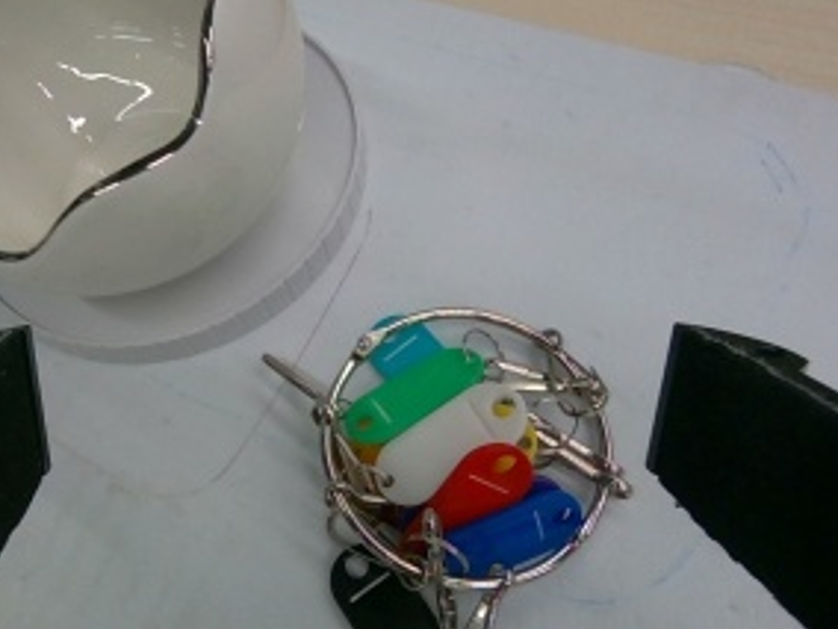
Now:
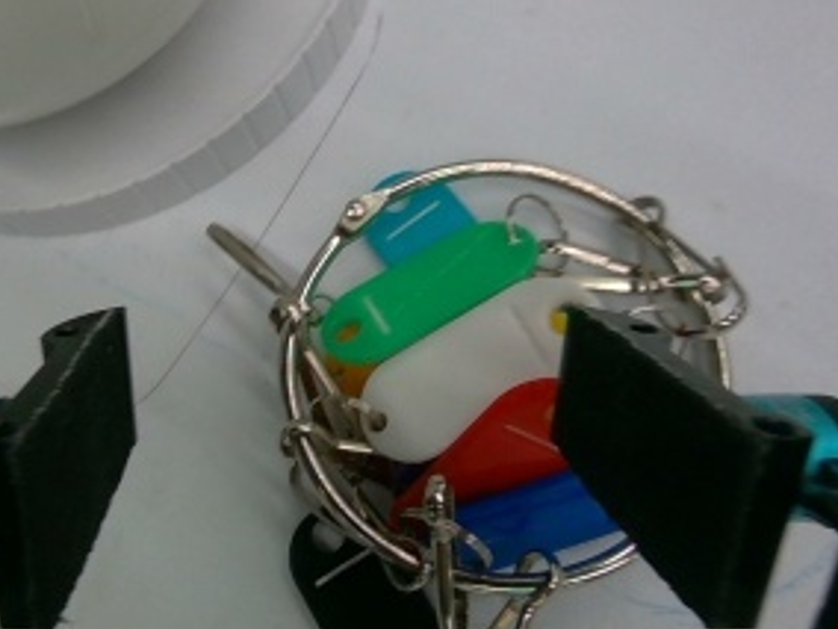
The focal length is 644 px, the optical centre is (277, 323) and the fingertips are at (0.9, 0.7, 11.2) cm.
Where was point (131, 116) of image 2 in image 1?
[206, 282]
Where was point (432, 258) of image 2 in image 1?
[415, 372]
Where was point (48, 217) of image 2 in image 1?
[146, 350]
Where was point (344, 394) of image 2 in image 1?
[364, 464]
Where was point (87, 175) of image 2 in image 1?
[175, 322]
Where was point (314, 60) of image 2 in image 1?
[328, 243]
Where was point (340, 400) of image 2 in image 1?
[361, 468]
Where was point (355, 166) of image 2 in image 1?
[358, 312]
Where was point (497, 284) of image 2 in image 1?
[458, 388]
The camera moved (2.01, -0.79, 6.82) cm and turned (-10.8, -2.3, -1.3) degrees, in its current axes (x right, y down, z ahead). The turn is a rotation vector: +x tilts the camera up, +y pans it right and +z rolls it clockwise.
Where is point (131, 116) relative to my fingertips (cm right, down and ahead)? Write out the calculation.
In image 1: (206, 282)
Lens distortion: small
With the camera's turn undone = (206, 282) rotated by (10.8, 2.3, 1.3) degrees = (233, 156)
Shift in x = 233 - 131 = 102 px
Pixels from centre = 233 - 277 = -44 px
Depth = (focal length * move right - pixels from centre * move ahead) / shift = (644 * 2.01 - (-44) * 6.82) / 102 = (1294.44 - (-300.08)) / 102 = 1594.52 / 102 = 15.6 cm
Right of the camera = (x - centre x) * depth / focal length = (131 - 277) * 15.6 / 644 = -3.5 cm
Down from the camera = (y - centre y) * depth / focal length = (116 - 323) * 15.6 / 644 = -5.0 cm
Offset = (right, down, depth) - fingertips = (-3.5, -5.0, 15.6) - (0.9, 0.7, 11.2) = (-4.4, -5.7, 4.4) cm
Between the fingers? no
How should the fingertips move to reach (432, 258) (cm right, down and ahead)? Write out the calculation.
In image 1: (415, 372)
Lens distortion: small, but the parallax is too slight for a reliable depth
Estimated depth ≈ 13.3 cm
Right of the camera = (x - centre x) * depth / focal length = (432 - 277) * 13.3 / 644 = 3.2 cm
Down from the camera = (y - centre y) * depth / focal length = (258 - 323) * 13.3 / 644 = -1.3 cm
Offset = (right, down, depth) - fingertips = (3.2, -1.3, 13.3) - (0.9, 0.7, 11.2) = (2.3, -2.0, 2.1) cm
Between the fingers? no
